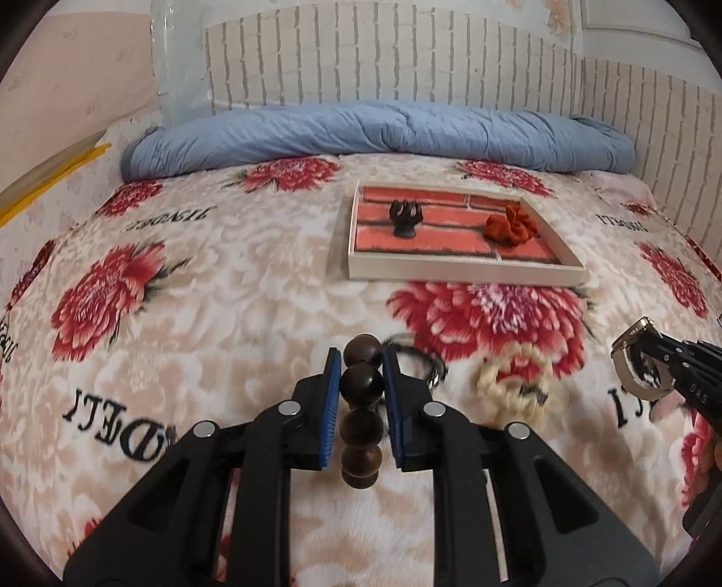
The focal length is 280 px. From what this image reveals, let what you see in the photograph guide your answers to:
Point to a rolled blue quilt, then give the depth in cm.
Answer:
(384,131), 71.4 cm

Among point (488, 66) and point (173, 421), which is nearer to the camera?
point (173, 421)

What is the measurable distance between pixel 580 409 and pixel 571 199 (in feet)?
2.131

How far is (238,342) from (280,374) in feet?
0.197

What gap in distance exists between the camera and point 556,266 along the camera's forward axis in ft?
0.978

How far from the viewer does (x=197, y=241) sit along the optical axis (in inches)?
15.66

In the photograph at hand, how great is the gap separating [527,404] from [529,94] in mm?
1443

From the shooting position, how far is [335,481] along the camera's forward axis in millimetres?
161

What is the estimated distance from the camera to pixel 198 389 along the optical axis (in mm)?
209

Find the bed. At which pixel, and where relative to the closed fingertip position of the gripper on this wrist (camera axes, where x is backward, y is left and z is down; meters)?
(226,280), offset (-0.192, 0.169, -0.043)

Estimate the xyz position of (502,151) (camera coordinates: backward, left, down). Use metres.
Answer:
(-0.722, -0.447, -0.428)

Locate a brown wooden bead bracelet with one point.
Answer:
[361,384]

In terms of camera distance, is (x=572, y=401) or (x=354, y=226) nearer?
(x=572, y=401)

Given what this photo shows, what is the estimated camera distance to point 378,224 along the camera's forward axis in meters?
0.421

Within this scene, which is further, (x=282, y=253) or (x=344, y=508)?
(x=282, y=253)

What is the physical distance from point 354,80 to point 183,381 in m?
1.204

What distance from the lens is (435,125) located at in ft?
2.361

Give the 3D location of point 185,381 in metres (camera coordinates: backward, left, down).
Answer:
(-0.212, 0.164, 0.087)

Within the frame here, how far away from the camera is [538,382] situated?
7.61 inches

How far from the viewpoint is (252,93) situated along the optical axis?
92.6 cm
